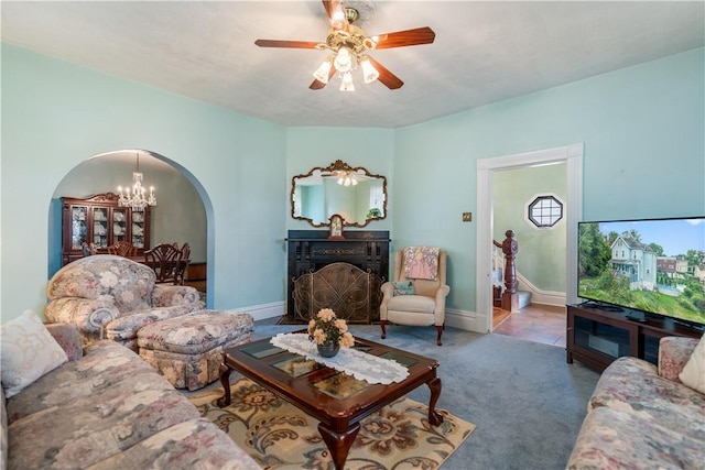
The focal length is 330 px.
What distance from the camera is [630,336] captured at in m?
2.51

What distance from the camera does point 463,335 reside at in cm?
396

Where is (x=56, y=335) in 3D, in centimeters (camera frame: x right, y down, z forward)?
(-174, 59, 195)

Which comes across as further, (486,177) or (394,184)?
(394,184)

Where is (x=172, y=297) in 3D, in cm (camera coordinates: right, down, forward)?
(-173, 60, 319)

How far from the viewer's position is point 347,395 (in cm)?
166

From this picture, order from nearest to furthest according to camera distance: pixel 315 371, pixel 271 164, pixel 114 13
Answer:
1. pixel 315 371
2. pixel 114 13
3. pixel 271 164

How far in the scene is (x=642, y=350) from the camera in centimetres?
248

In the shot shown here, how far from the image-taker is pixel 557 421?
2.11 m

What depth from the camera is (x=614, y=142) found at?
3.17 m

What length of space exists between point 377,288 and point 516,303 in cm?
238

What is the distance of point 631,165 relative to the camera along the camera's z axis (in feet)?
10.1

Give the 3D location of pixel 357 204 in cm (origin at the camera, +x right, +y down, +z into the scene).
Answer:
(7, -46, 493)

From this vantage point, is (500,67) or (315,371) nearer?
(315,371)

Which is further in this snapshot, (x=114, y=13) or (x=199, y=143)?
(x=199, y=143)

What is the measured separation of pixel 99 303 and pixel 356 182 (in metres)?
3.35

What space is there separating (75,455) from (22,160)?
2.92 m

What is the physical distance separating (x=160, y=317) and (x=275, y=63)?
2456 millimetres

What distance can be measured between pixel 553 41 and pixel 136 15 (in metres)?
3.18

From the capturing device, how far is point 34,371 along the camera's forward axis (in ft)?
5.44

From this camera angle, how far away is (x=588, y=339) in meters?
2.92

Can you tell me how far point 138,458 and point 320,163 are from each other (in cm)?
420

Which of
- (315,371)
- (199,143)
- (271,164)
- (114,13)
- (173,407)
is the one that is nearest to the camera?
(173,407)
